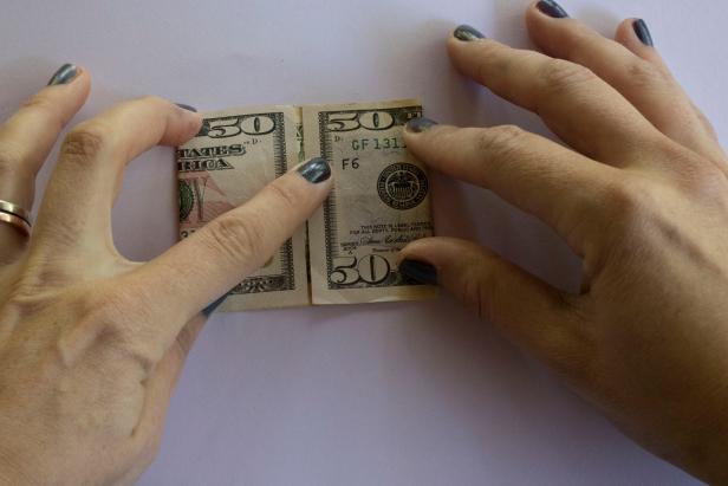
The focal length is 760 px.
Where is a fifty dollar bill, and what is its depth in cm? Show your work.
Pixel: (343, 219)
Endpoints: (180, 148), (428, 235)
Apparent span = √((428 - 180)² + (235 - 148)²) = 263 px
Physical span ≈ 8.7 cm
Distance = focal length × physical span / apparent span = 760 × 8.7 / 263 = 25.1 cm
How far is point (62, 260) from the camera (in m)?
0.21
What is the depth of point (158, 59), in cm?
25.9
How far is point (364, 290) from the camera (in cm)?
24.9
